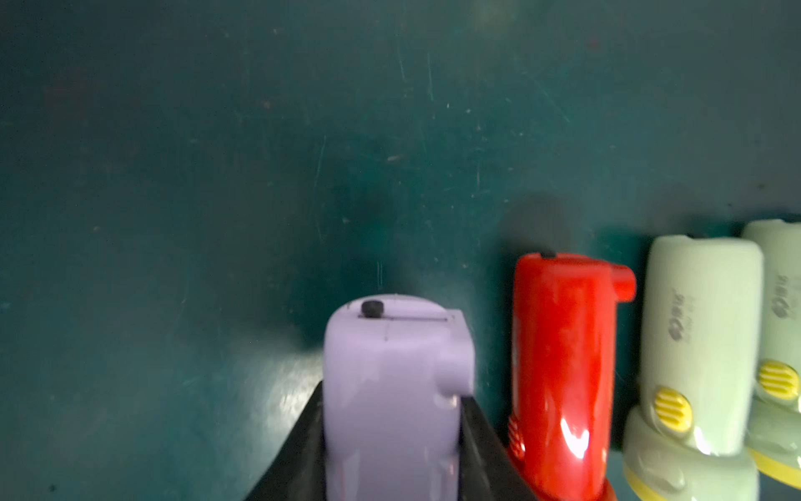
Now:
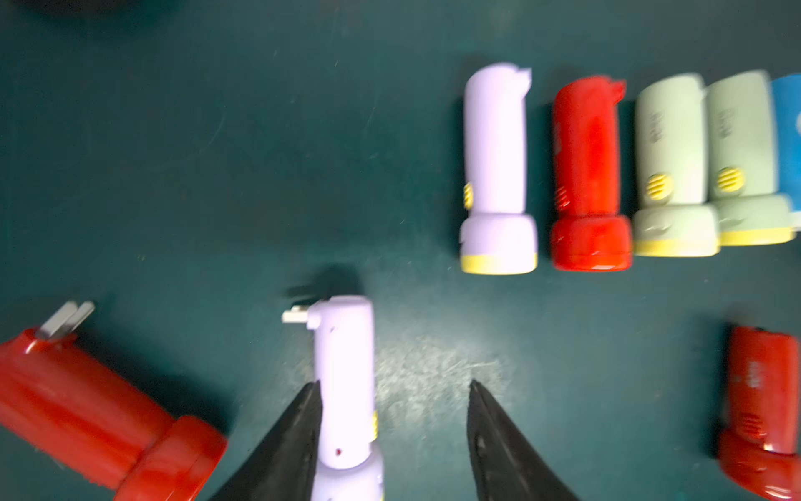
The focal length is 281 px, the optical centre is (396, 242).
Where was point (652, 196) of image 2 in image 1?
[663, 419]
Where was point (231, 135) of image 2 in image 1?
out of view
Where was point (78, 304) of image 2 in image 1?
out of view
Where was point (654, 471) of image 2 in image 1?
out of view
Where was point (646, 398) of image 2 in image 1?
out of view
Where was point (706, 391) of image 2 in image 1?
out of view
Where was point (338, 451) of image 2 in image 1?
out of view
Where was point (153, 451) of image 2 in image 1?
out of view
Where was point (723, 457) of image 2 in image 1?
out of view
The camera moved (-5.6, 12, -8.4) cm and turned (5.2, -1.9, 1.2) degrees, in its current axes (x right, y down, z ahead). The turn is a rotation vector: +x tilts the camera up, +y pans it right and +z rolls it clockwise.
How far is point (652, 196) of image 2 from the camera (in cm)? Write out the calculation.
Match in image 1: (663, 419)
Lens distortion: small, but non-square pixels can throw off triangulation
Depth by eye ≈ 20.6 cm
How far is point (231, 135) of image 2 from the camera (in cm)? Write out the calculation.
Match in image 1: out of view, so can't triangulate
Depth by eye ≈ 17.6 cm
